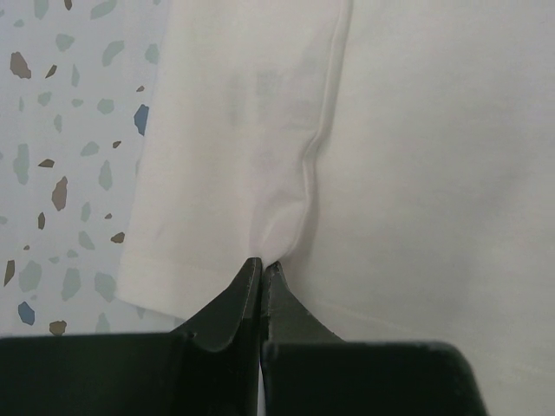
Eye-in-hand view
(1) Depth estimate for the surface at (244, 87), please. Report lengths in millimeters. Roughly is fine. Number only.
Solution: 173
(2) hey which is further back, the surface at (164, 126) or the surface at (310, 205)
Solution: surface at (164, 126)
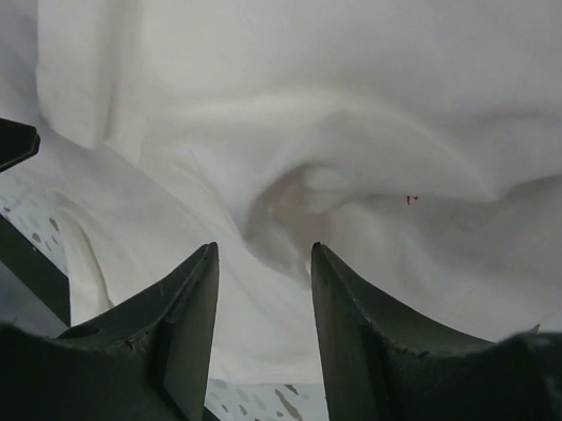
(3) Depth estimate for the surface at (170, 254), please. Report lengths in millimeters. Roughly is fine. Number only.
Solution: 278
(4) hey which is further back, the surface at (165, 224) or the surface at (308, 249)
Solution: surface at (165, 224)
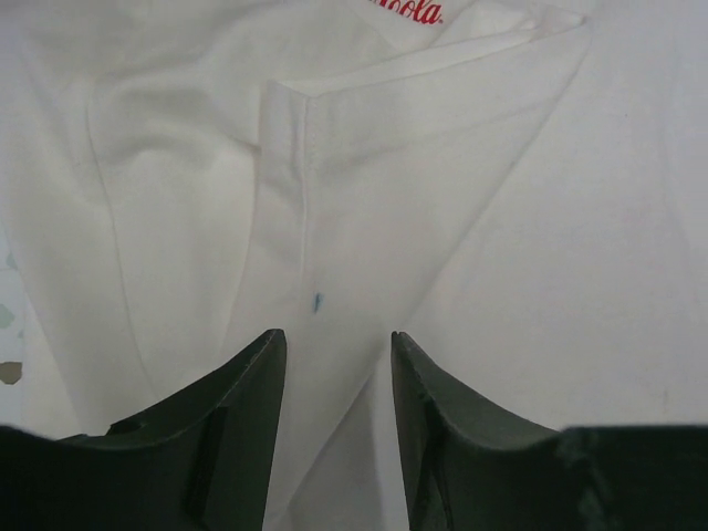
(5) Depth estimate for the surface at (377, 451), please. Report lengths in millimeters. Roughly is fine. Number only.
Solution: 170
